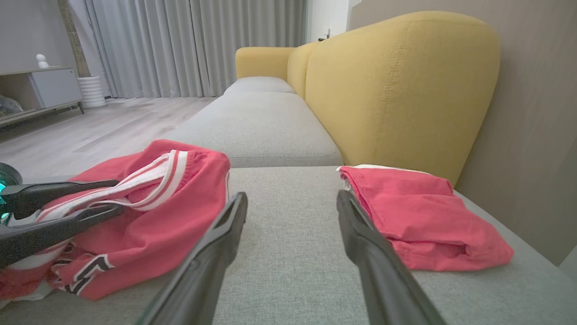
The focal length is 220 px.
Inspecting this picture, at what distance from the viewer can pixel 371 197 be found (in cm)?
27.3

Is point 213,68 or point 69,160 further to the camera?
point 213,68

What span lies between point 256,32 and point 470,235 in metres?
3.652

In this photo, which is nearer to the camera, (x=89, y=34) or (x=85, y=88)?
(x=85, y=88)

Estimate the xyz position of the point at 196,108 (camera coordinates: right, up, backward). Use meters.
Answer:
(-1.112, 0.869, -2.671)

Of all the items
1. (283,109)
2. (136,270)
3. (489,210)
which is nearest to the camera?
(136,270)

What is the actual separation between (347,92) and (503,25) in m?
0.410

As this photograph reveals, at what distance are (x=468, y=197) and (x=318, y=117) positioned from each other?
68.7 centimetres

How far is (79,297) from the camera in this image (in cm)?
18.8

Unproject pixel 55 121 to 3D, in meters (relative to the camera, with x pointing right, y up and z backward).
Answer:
(-2.370, 0.603, -2.147)

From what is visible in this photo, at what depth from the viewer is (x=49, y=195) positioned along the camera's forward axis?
18.3 centimetres

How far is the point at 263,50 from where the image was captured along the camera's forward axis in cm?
255.3

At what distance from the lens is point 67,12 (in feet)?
7.411

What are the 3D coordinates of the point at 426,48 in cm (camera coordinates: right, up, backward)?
(30.2, 28.9, -47.7)

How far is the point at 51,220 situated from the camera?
161 millimetres

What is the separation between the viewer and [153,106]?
8.916 feet

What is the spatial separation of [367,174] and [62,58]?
147.37 inches

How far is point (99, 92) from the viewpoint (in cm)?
265.5

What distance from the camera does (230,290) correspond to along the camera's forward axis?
205mm

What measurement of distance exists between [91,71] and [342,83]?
370.1cm

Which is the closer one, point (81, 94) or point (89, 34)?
point (81, 94)

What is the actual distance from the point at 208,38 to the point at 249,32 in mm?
580

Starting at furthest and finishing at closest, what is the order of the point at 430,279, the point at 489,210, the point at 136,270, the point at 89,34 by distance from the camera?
the point at 89,34
the point at 489,210
the point at 430,279
the point at 136,270
